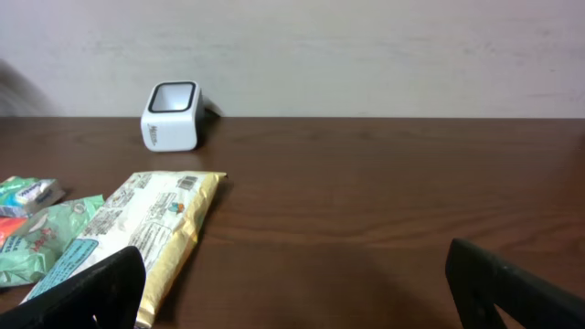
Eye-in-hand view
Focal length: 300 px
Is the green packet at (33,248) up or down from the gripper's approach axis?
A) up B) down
B

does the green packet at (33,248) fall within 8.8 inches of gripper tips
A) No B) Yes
A

